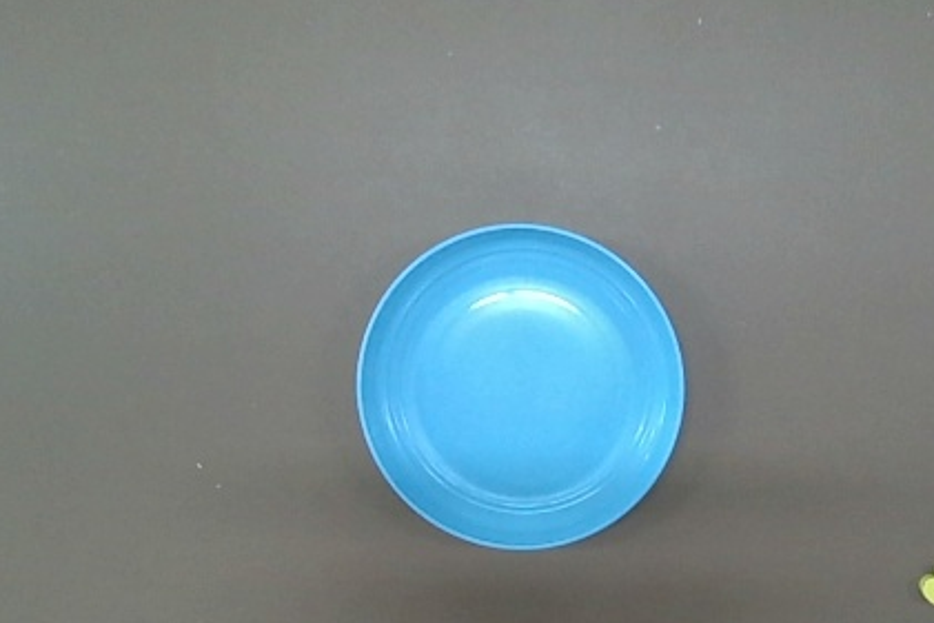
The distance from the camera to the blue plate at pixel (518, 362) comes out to 537 mm.
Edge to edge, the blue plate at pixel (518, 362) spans 198 mm.
